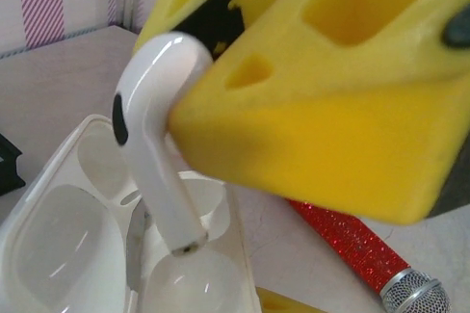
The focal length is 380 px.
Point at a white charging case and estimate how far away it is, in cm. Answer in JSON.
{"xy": [193, 295], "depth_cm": 6.0}
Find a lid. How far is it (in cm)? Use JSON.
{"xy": [58, 279], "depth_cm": 5.1}
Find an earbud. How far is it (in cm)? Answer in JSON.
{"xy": [171, 61], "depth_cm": 5.4}
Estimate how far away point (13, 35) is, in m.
0.607
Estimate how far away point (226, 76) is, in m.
0.049
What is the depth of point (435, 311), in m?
0.303
